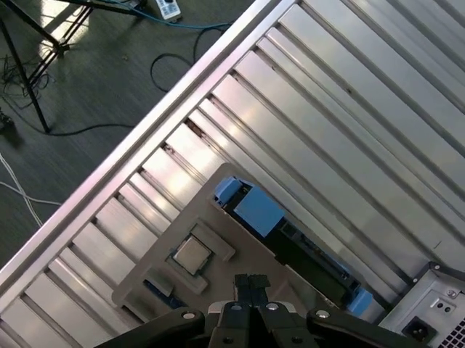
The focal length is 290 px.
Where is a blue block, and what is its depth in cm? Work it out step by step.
Position in the image: (259, 210)
Edges: (244, 198), (275, 225)
Size in pixels = sqrt((275 - 244)**2 + (225 - 198)**2) = 41 px
Real size ~ 2.6 cm
Depth = focal length * real size / size in pixels = 290 * 2.6 / 41 = 18.4 cm
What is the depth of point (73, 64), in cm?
117.8
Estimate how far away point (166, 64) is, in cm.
118.8
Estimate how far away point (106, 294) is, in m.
0.334
